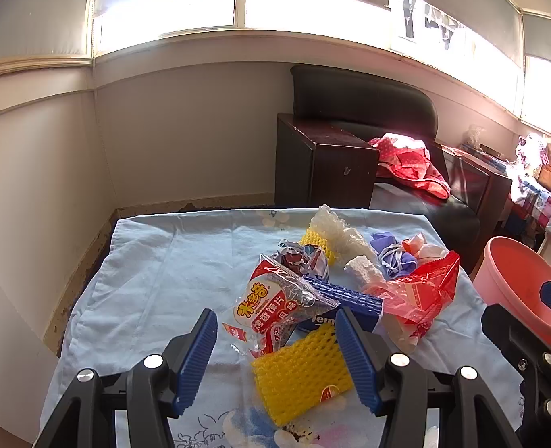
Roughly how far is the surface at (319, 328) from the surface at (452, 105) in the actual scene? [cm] About 180.9 centimeters, straight-line.
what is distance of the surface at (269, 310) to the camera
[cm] The camera is 16.5 centimeters from the surface at (269, 310).
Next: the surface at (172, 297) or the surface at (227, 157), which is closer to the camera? The nearer one is the surface at (172, 297).
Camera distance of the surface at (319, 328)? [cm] 18.5 centimeters from the camera.
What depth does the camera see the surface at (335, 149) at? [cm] Approximately 58.0 centimeters.
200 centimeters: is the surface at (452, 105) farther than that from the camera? No.
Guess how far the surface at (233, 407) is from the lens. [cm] About 15.1 centimeters from the camera.
